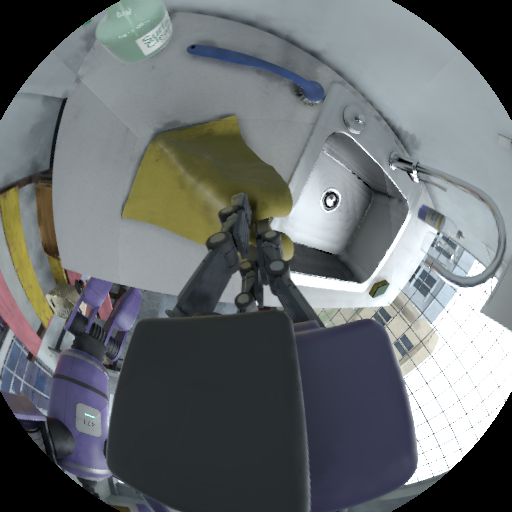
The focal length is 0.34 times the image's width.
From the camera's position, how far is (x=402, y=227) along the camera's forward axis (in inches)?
18.53

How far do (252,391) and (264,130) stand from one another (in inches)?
12.62

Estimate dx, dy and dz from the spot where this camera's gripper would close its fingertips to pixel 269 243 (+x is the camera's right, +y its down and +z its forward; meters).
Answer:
(0.010, 0.007, -0.026)

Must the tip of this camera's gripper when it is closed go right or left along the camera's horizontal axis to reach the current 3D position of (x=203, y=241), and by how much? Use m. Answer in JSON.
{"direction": "left", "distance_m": 0.101}

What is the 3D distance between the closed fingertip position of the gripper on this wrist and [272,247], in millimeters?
33

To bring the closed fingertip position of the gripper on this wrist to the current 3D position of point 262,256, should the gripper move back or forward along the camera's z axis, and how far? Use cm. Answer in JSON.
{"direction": "back", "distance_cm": 3.7}

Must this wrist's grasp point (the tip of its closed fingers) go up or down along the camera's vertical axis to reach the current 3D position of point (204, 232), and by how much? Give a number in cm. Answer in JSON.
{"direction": "up", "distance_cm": 2.8}

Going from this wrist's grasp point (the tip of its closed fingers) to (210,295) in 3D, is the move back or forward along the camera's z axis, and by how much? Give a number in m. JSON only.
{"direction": "back", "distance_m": 0.076}

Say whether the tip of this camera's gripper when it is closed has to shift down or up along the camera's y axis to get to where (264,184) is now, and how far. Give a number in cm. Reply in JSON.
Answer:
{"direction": "up", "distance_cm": 5.2}

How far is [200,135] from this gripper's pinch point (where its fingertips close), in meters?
0.199

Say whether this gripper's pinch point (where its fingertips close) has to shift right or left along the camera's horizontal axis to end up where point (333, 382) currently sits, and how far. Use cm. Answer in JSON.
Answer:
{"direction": "right", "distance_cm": 1.7}

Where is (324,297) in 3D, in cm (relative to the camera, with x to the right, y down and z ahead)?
(23.0, 13.9, 54.4)

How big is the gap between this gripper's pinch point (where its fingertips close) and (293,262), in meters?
0.344

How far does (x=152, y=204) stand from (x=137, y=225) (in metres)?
0.055

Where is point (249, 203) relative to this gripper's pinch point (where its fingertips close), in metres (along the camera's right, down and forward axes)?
(-0.006, -0.033, 0.004)

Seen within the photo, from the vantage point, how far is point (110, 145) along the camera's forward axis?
17.8 centimetres

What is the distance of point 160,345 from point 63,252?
0.492m

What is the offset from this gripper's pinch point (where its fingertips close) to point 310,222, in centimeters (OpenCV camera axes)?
(18.7, -9.9, 41.8)

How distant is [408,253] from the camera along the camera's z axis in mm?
588

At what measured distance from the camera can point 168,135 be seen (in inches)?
7.74
